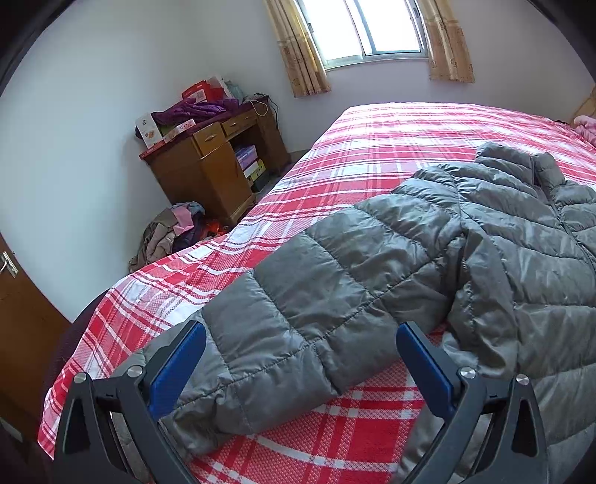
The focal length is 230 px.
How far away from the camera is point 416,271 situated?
16.4 cm

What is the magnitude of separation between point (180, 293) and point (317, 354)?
0.21 metres

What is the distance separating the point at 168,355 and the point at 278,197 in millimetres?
374

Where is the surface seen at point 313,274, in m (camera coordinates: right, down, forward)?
(0.011, 0.016, 0.204)

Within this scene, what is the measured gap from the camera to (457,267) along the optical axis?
155 mm

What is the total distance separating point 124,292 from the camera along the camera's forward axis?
1.041ft

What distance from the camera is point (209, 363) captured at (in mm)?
165

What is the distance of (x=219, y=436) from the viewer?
0.13 metres

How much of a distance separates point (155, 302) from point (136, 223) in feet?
4.88

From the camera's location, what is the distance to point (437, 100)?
4.426 ft

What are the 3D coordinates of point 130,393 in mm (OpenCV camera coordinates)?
(-57, 46, 51)

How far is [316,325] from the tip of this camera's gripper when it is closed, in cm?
4.5

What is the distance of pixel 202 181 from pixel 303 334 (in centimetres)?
146.4

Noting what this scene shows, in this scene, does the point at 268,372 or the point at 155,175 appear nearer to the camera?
the point at 268,372

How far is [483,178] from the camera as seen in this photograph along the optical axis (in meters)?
0.23

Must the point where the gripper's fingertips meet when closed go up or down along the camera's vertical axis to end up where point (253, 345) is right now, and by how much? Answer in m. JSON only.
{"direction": "down", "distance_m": 0.036}

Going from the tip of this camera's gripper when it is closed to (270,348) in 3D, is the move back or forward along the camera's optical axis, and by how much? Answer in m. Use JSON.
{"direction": "forward", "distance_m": 0.034}

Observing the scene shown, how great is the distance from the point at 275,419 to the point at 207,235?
149.6 centimetres

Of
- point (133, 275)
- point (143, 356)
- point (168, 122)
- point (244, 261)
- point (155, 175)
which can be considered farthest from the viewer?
point (155, 175)

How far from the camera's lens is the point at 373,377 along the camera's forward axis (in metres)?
0.15

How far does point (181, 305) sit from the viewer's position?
0.829 feet

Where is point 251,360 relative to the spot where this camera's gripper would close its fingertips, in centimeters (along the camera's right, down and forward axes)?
(-3.7, 4.4, 2.9)

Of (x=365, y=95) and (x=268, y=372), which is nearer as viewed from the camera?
(x=268, y=372)

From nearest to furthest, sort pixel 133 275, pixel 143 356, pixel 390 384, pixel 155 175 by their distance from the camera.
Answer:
pixel 390 384 → pixel 143 356 → pixel 133 275 → pixel 155 175

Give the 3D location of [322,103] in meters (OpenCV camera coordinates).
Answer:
(0.200, -1.400, 1.755)

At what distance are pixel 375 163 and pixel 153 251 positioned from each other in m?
1.42

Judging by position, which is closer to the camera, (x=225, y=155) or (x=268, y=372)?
(x=268, y=372)
